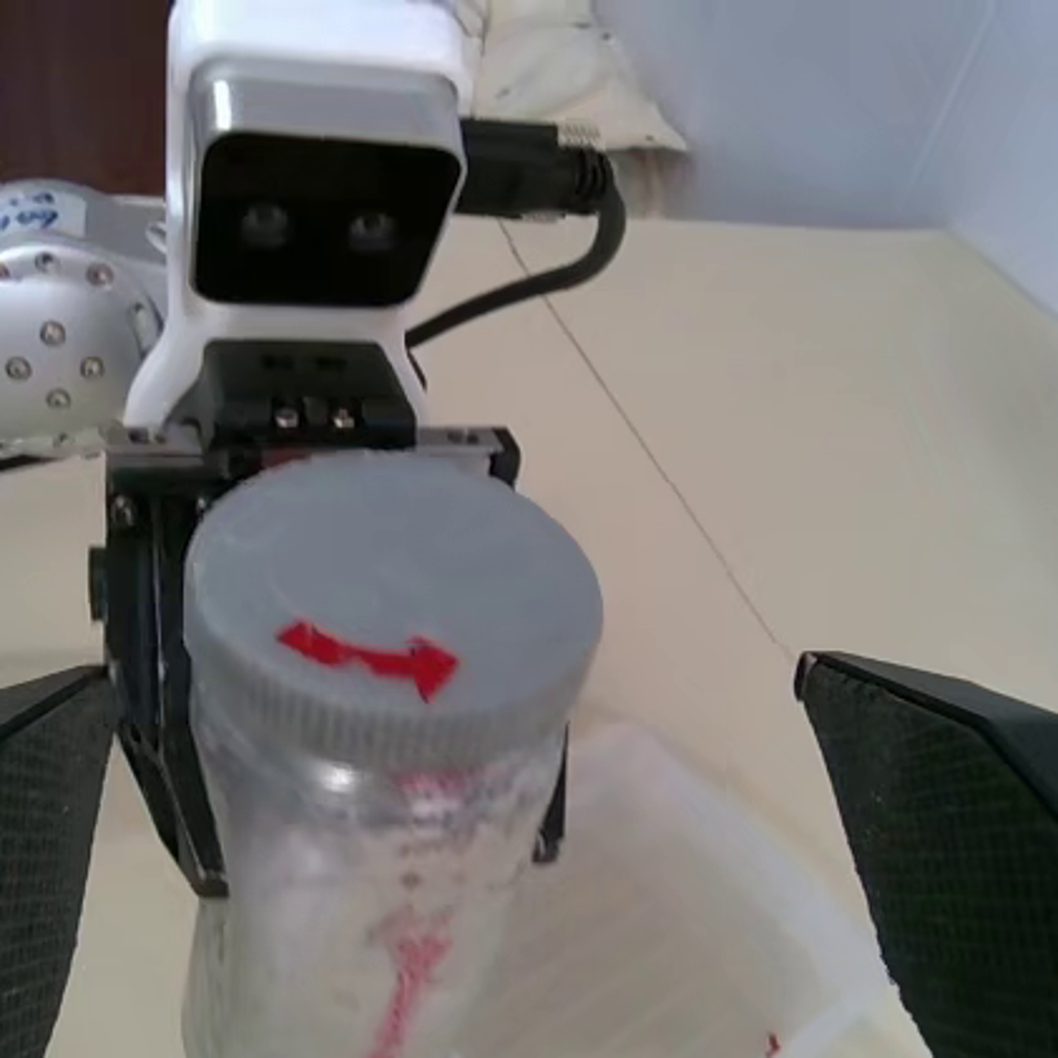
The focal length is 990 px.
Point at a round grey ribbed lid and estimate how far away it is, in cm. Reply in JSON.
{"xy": [395, 616], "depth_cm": 10.2}
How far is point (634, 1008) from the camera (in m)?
0.29
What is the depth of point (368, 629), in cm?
10.0
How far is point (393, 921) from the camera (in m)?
0.11
